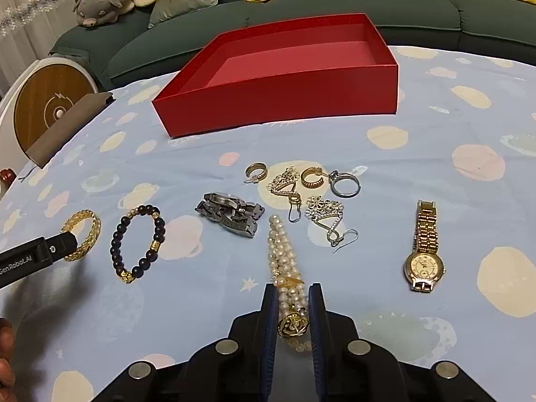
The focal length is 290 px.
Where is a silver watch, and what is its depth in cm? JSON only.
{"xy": [230, 213], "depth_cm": 19.2}
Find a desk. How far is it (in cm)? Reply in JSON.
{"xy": [503, 175], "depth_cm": 17.6}
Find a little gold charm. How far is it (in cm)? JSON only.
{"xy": [292, 325], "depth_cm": 11.6}
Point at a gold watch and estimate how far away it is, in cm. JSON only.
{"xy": [424, 248], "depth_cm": 14.9}
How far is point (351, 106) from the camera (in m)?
0.243
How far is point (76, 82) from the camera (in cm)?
87.5
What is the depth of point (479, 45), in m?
0.655
